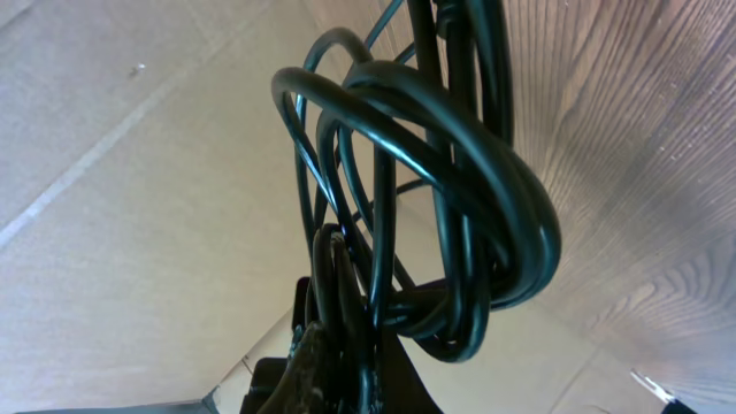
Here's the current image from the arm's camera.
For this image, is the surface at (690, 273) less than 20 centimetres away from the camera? no
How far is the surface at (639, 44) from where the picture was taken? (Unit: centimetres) around 24.0 centimetres
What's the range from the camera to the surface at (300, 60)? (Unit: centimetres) around 57.2 centimetres
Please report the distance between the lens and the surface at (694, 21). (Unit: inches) around 8.2 inches
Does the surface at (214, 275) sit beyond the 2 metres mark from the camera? no
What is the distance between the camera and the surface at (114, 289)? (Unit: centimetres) around 56.2 centimetres
